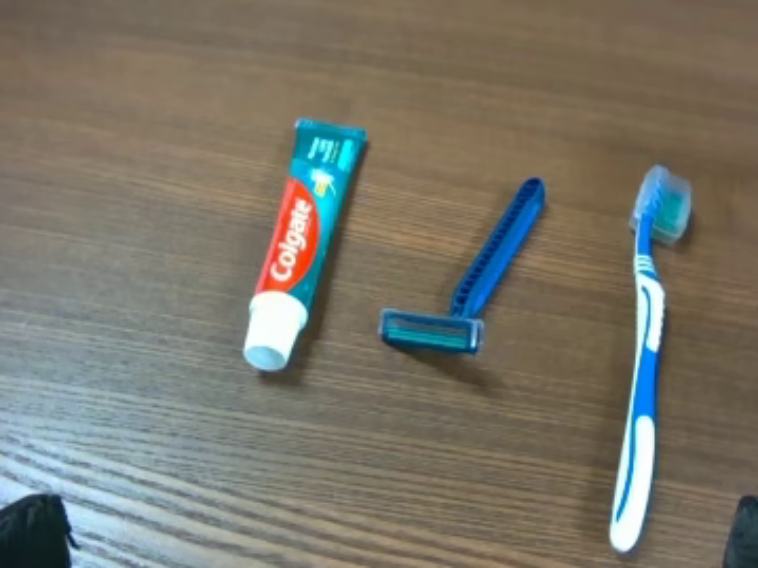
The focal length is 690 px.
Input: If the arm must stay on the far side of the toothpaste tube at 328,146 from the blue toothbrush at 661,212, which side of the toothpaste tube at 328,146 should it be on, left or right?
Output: Left.
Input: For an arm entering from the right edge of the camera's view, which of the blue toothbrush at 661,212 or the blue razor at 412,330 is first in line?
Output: The blue toothbrush.
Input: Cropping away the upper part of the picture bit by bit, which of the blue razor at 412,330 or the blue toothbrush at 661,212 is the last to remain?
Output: The blue razor.
